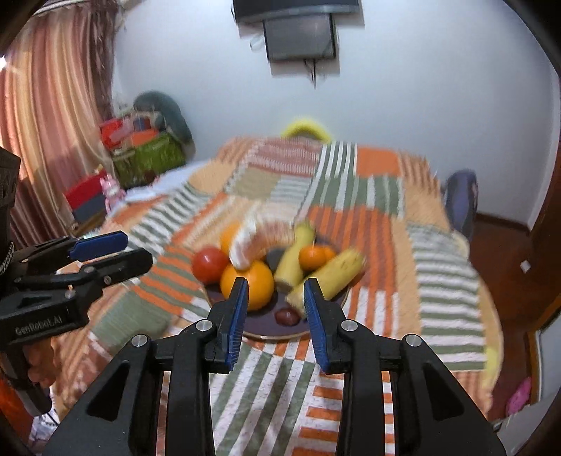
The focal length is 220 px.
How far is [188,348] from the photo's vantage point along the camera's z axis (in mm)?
65

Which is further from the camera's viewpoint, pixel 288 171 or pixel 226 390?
pixel 288 171

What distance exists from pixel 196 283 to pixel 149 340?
0.807 feet

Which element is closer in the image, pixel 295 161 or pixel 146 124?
pixel 295 161

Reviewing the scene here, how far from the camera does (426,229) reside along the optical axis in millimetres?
348

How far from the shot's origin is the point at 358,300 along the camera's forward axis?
25.4 centimetres

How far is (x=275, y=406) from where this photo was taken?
16.9 centimetres

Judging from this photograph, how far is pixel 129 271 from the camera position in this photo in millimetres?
119

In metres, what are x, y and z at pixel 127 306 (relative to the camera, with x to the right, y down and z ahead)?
(-0.225, 0.113, 0.265)

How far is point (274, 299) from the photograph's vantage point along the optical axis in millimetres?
272

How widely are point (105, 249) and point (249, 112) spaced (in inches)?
54.93

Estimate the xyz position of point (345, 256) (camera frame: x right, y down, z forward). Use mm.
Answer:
(87, 30, 253)

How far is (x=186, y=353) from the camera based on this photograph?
0.062m

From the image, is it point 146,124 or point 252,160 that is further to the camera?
point 146,124

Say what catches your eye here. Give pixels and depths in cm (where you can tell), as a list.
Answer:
- dark round plate (266, 333): 22.2 cm
- screen (298, 31)
- small mandarin (311, 259): 25.7 cm
- curtain (46, 122)
- peeled citrus segment (257, 239): 26.3 cm
- red tomato (209, 263): 25.7 cm

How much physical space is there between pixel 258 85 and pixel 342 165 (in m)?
1.020

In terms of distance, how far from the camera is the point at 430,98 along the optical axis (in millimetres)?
826

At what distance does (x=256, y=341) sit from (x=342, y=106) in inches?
50.82
